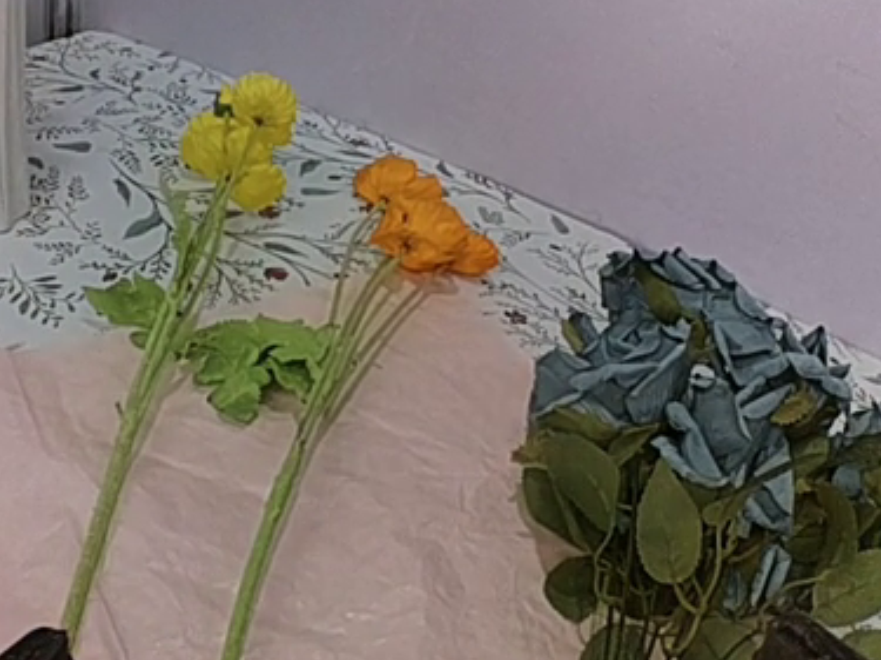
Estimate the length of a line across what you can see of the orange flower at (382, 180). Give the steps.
Physical size ≈ 5.4 cm
Edge pixels: (355, 184), (427, 176)
Size in the image = √((427 - 355)² + (184 - 176)²) = 72 px
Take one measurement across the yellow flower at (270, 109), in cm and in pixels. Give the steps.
Physical size ≈ 4.6 cm
Edge pixels: (241, 80), (292, 131)
Size in the image = √((292 - 241)² + (131 - 80)²) = 72 px
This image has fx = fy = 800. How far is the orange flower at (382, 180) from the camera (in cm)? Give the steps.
Distance = focal length · physical size / size in the image = 800 · 5.4 / 72 = 60.0 cm
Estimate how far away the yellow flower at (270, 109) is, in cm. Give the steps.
Distance = focal length · physical size / size in the image = 800 · 4.6 / 72 = 51.1 cm
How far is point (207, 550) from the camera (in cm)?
30.7
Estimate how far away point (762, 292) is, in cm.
56.7
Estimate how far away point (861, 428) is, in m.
0.32
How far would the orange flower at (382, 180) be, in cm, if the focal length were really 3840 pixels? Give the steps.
Distance = focal length · physical size / size in the image = 3840 · 5.4 / 72 = 288.0 cm
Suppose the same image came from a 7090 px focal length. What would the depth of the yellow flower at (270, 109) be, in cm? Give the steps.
Distance = focal length · physical size / size in the image = 7090 · 4.6 / 72 = 453.0 cm
